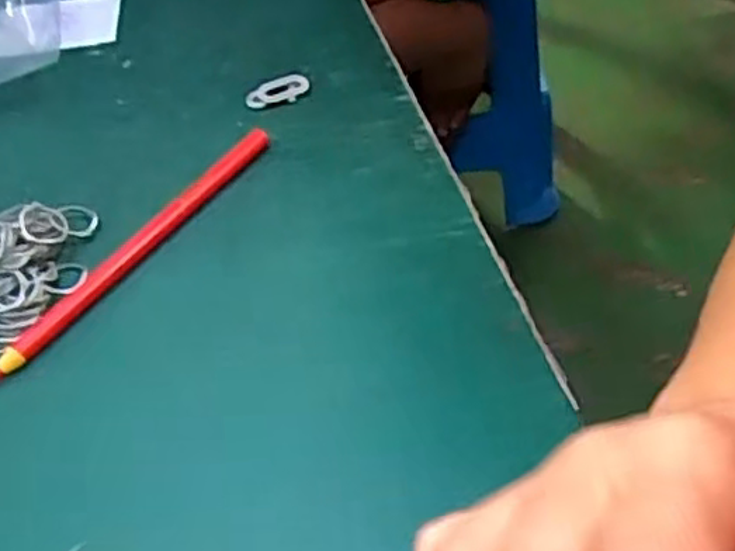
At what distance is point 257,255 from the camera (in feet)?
1.252

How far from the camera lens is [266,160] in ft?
1.362

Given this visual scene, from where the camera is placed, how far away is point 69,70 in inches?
19.17

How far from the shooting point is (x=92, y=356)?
346 millimetres

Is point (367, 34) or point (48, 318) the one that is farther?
point (367, 34)

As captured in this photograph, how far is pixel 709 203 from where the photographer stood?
1441mm

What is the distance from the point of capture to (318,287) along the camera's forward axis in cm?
36.7

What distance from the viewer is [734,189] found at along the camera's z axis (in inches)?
56.31

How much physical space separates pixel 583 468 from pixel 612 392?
101.5 centimetres

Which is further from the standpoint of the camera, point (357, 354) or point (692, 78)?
point (692, 78)

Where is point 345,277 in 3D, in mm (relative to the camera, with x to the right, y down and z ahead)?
(-10, 1, 369)

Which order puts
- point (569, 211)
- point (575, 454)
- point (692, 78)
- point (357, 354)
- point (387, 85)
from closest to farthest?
point (575, 454)
point (357, 354)
point (387, 85)
point (569, 211)
point (692, 78)

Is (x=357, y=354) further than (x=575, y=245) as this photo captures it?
No

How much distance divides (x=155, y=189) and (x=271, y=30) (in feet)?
0.424

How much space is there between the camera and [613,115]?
4.814ft

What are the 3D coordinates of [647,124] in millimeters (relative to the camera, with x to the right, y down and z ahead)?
(463, -248, 1455)

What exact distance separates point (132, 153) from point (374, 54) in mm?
140

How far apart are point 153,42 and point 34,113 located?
0.083m

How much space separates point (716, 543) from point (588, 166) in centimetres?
130.6

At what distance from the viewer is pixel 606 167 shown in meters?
1.410

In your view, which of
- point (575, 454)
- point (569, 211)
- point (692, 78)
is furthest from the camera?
point (692, 78)

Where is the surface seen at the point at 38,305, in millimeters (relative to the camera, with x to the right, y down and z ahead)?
(-136, 13, 358)

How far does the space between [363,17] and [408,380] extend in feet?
0.831
